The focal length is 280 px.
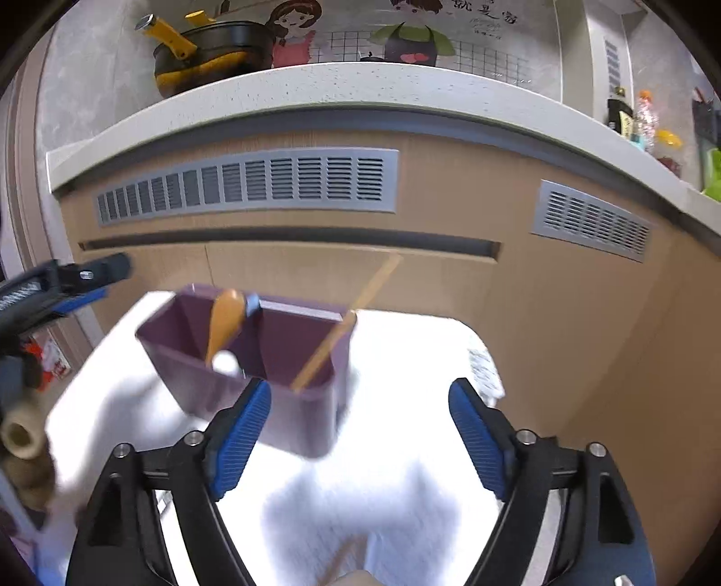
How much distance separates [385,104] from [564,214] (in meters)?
0.280

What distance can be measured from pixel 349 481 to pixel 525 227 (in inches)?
14.35

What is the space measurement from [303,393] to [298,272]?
0.860 feet

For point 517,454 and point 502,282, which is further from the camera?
point 502,282

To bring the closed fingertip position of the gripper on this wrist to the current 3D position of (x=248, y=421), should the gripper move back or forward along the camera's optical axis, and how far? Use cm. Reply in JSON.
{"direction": "back", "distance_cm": 4.2}

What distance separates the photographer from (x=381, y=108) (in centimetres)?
25.4

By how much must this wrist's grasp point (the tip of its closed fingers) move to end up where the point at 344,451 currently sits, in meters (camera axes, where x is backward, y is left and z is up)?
(-0.096, 0.014, -0.093)

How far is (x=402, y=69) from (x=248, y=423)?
0.332 m

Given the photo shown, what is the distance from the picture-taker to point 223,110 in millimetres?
248

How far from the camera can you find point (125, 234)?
0.376 meters

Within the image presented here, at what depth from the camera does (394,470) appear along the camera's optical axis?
20.9 centimetres

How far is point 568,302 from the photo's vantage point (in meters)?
0.368

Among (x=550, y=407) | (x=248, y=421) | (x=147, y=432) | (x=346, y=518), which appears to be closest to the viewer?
(x=248, y=421)

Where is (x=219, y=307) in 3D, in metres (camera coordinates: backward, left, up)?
(-0.210, 0.115, -0.001)

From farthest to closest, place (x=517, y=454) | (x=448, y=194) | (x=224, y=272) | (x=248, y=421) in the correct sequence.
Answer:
(x=224, y=272) → (x=448, y=194) → (x=248, y=421) → (x=517, y=454)

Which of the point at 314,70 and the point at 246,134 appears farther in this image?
the point at 246,134

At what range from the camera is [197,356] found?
0.272 m

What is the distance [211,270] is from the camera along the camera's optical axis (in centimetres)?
40.6

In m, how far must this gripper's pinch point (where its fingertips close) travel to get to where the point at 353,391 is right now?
0.164

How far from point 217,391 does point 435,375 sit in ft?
0.750

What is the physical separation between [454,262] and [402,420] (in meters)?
0.219

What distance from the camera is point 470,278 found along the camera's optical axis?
370 millimetres

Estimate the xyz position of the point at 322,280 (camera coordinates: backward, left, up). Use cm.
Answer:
(-39.7, 5.3, 3.7)

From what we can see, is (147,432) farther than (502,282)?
No

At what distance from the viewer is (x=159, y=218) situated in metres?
0.356

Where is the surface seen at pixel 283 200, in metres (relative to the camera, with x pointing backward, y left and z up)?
(-0.335, 0.099, 0.138)

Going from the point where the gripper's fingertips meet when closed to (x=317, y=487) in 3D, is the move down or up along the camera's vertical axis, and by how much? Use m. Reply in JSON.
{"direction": "down", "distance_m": 0.114}
